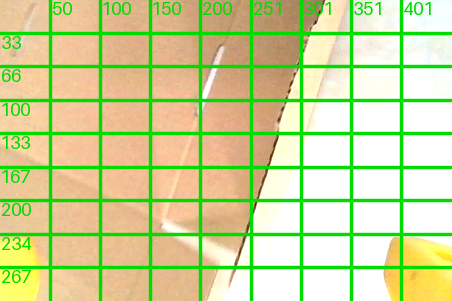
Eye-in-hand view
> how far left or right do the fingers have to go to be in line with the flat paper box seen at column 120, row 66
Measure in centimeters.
Left by 5.2 cm.
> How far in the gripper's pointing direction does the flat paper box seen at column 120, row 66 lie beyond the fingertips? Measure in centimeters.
14.7 cm.
